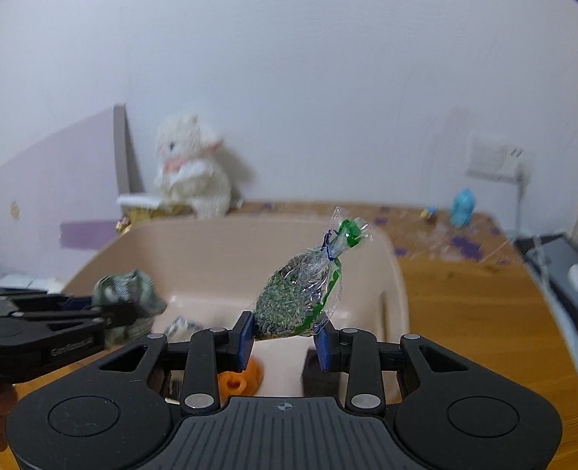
Estimate the true distance between the bench seen at (475, 302) and point (364, 388). [cm]
If something is missing from the image, reply 'can't see it'.
34.9 cm
How far does point (314, 372) lie from the point of view of this shot? [cm]
21.2 cm
Point to any bag. If something is missing from the image, reply 'can't see it'.
(297, 302)
closer to camera: point (291, 22) or point (160, 68)?
Point (291, 22)
